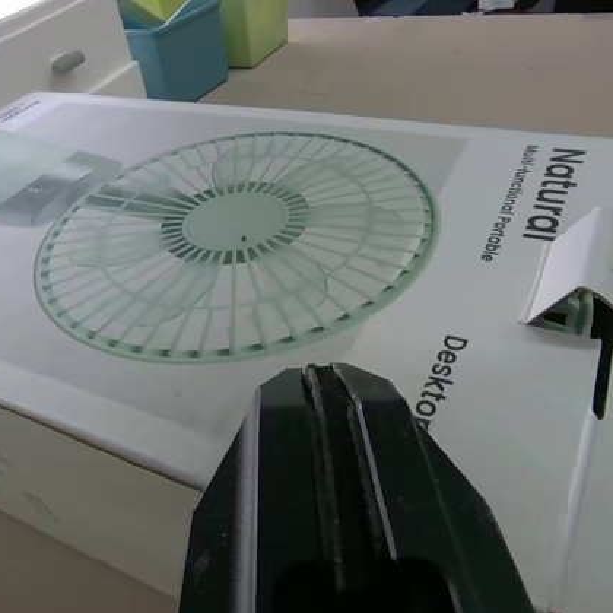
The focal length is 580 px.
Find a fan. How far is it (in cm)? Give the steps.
Position in the image: (240, 247)
Edge pixels: (36, 278), (435, 216)
Span in pixels = sqrt((435 - 36)**2 + (278 - 216)**2) = 404 px
Actual span ~ 10.3 cm
Depth = focal length * actual span / span in pixels = 580 * 10.3 / 404 = 14.8 cm
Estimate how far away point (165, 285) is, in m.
0.138
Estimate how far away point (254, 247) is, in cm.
14.6
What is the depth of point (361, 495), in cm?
6.6
